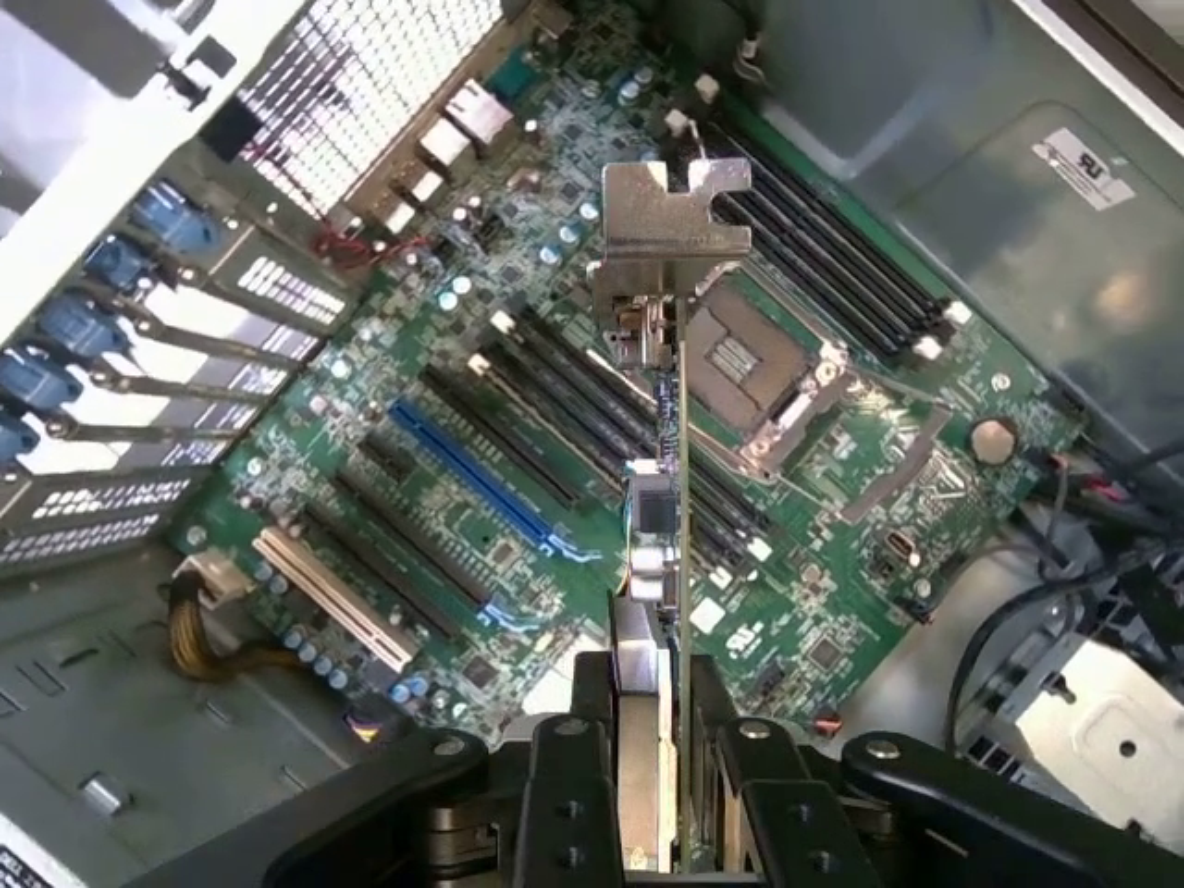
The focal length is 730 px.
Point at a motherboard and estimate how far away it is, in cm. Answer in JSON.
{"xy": [441, 463], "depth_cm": 33.0}
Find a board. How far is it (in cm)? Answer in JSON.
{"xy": [800, 624], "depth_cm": 33.0}
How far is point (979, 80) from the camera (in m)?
0.223
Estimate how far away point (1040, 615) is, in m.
0.337
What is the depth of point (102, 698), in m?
0.237
